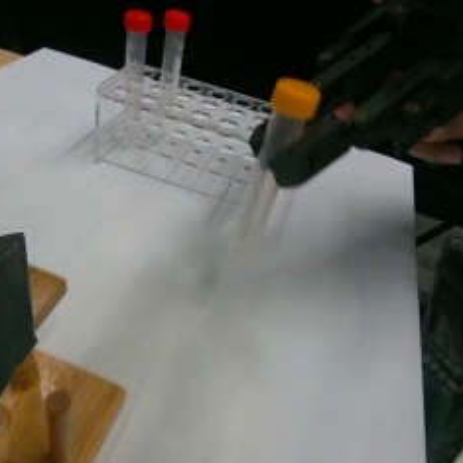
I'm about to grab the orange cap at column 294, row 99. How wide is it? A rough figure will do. 21 millimeters
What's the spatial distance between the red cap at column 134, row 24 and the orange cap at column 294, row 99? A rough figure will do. 207 millimeters
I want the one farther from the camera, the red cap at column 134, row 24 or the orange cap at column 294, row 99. the red cap
